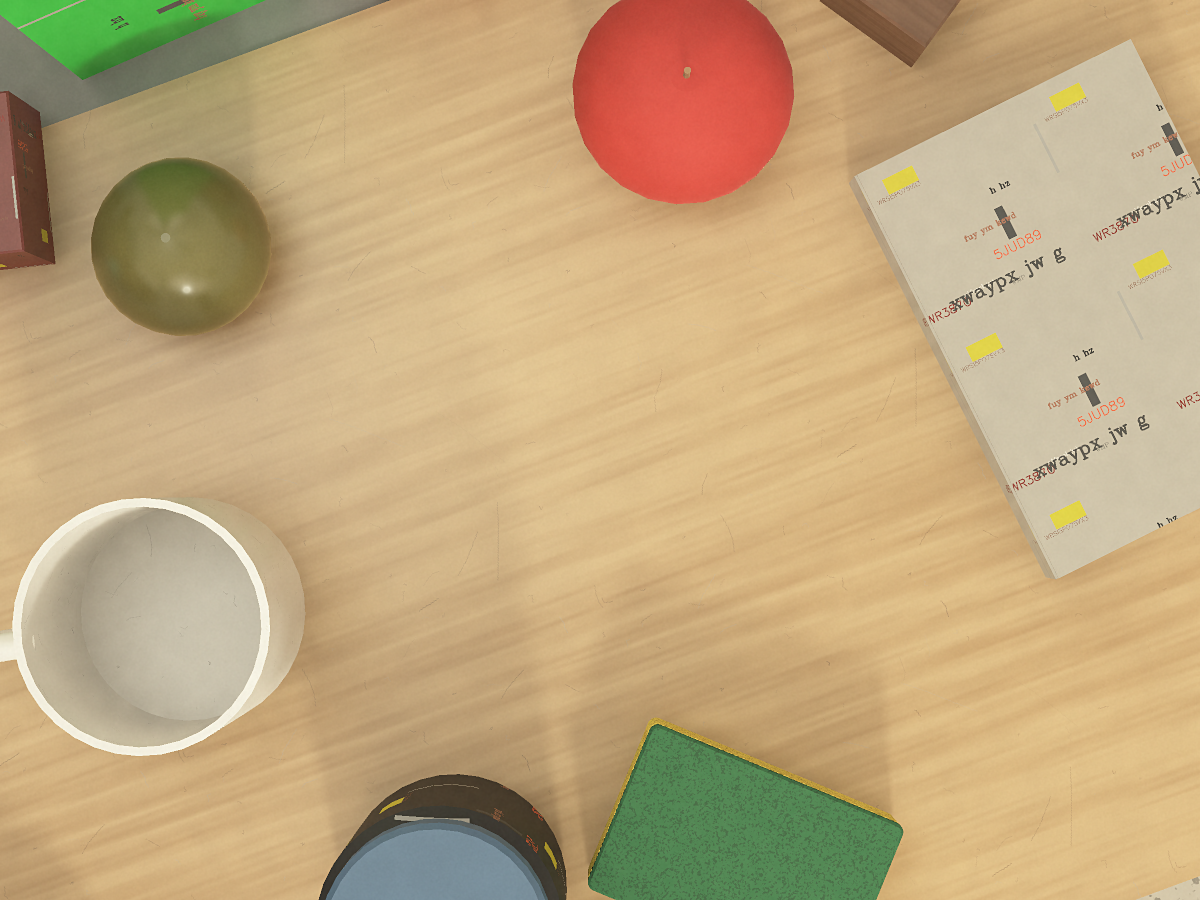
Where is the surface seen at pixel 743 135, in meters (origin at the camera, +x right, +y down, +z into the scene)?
(0.052, -0.114, 0.878)

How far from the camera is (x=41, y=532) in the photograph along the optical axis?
0.942 metres

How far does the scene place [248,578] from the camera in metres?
0.937

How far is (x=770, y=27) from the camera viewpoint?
0.891m

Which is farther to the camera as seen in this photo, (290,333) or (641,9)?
(290,333)

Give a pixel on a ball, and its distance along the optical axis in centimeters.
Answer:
[181, 246], 87.7 centimeters

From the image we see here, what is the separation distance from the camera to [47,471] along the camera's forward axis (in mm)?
942

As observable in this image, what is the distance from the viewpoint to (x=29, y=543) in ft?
3.089

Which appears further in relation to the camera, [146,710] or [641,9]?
[146,710]

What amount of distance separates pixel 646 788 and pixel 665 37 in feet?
0.909

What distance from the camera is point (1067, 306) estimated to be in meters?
0.921

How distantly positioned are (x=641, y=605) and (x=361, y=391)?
137mm

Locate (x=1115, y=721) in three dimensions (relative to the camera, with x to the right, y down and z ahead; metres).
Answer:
(0.200, 0.105, 0.941)

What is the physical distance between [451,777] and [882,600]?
18.0 cm

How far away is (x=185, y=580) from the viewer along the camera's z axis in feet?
3.075

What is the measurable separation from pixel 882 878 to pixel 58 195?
410 mm

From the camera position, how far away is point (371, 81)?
944 millimetres
